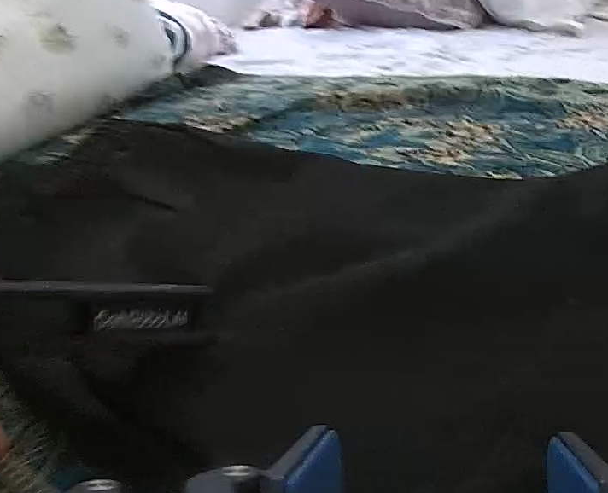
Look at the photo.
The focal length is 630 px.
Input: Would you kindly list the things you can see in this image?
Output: I can see black fabric with a small label, a blue-green patterned cloth, a white cushion-like item with a faint print, a white surface, some pale soft items in the background, and blue-tipped gripper jaws.
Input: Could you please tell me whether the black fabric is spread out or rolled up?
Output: The black fabric is spread out, with a few creases.
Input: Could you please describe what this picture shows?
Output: A robot or hand-held gripper with blue-tipped jaws is over a large piece of black fabric, possibly a garment, lying on a patterned cloth with pale, soft-looking items around it.
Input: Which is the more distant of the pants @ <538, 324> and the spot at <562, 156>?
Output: the spot at <562, 156>
